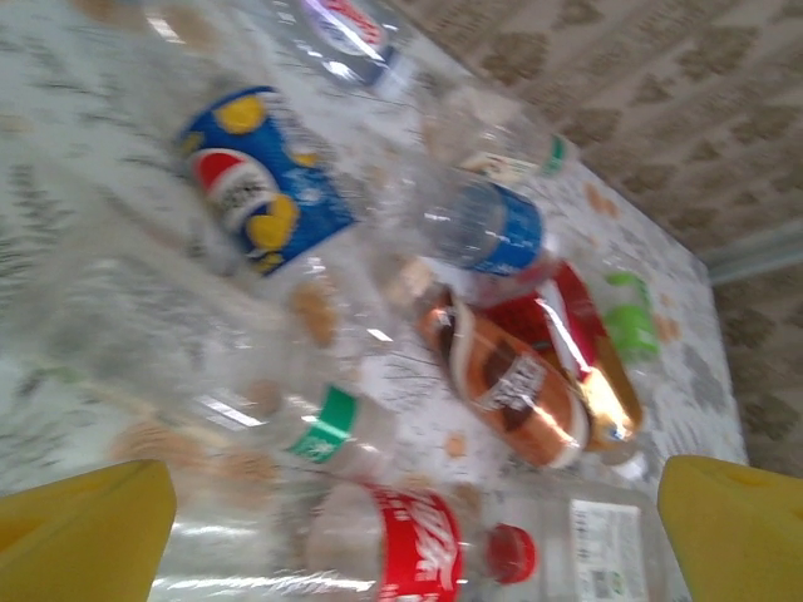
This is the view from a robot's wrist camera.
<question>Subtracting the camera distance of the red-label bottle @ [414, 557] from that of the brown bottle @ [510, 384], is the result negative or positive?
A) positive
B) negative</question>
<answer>A</answer>
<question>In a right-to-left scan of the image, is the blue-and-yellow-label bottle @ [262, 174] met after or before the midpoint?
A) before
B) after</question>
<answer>B</answer>
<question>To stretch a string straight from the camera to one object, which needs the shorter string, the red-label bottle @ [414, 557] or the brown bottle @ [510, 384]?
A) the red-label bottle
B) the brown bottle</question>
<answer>A</answer>
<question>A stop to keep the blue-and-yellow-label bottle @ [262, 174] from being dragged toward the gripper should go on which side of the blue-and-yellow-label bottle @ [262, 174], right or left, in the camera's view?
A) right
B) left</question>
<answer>A</answer>
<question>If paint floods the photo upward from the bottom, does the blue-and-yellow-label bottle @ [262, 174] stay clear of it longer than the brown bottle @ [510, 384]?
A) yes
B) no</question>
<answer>A</answer>
